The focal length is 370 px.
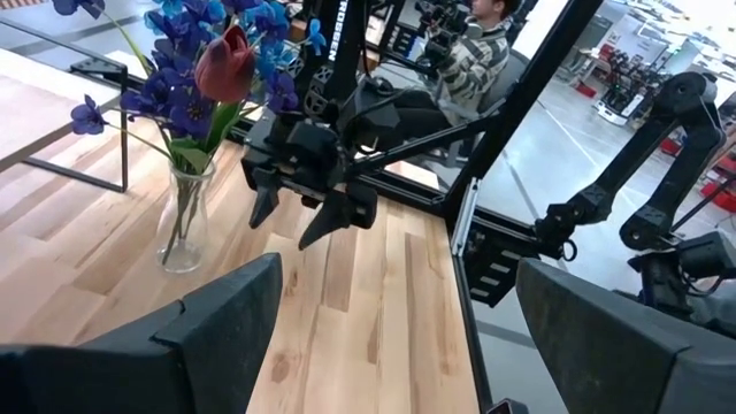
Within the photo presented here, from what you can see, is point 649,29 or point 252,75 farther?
point 649,29

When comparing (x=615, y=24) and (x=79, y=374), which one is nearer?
(x=79, y=374)

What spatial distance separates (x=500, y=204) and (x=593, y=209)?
2.06m

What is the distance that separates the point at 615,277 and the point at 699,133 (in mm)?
2420

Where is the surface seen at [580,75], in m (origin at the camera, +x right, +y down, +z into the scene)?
(2.626, -1.690, 4.628)

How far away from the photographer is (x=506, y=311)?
200.7cm

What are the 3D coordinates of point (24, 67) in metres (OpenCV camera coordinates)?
(-0.366, -0.151, 0.390)

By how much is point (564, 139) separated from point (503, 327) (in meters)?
3.40

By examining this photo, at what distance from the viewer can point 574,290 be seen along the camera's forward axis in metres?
0.08

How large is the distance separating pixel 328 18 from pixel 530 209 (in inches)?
104.84

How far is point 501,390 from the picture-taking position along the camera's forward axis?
1.59 meters

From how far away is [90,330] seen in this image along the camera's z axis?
1.182 ft

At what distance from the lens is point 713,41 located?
12.898 feet

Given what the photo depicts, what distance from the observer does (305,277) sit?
0.52m

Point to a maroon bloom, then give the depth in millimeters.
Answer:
(225,63), 268 millimeters

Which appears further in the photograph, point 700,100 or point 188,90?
point 700,100

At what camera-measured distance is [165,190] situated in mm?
540

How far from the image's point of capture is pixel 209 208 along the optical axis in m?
0.55
